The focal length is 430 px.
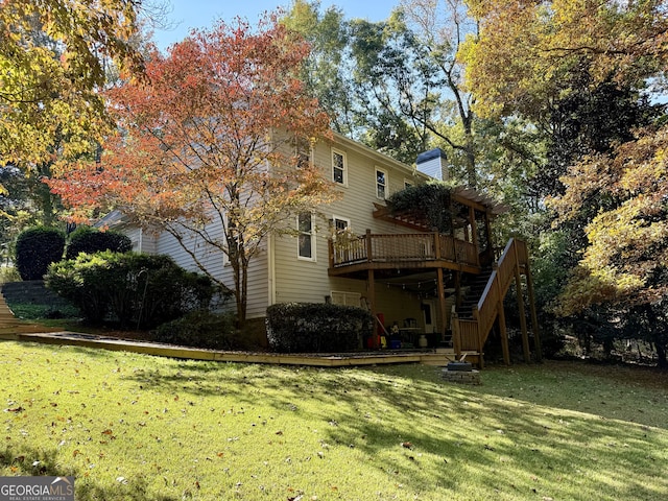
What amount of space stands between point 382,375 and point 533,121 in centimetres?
1697

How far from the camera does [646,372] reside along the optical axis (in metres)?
14.8

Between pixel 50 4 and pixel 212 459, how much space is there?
16.6 ft

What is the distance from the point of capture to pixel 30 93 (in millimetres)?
5434

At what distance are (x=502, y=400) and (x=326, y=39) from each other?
2952 cm

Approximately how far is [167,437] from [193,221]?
8758 millimetres

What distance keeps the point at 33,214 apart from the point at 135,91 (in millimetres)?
22461

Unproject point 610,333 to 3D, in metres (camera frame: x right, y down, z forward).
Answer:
(9.53, 2.86, 14.89)

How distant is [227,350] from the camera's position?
10.6 meters

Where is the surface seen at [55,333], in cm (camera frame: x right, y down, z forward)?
(-629, 188, 977)

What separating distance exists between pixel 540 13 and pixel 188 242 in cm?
1318

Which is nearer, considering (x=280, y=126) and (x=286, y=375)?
(x=286, y=375)

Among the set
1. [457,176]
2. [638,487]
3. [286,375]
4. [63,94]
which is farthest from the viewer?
[457,176]

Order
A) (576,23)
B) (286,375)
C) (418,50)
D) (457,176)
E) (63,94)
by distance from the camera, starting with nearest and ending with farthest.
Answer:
(63,94) → (286,375) → (576,23) → (457,176) → (418,50)

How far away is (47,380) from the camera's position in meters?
5.56

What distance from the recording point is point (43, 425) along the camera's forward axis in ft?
13.1

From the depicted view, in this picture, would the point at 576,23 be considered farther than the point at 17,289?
No

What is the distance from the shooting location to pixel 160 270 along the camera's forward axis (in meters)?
11.7

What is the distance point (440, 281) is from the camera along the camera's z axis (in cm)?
1322

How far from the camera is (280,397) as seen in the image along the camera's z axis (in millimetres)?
6094

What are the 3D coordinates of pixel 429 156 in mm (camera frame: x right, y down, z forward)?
(4588, -4538, 20734)

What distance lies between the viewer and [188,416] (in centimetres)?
478

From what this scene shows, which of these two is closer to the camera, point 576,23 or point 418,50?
point 576,23
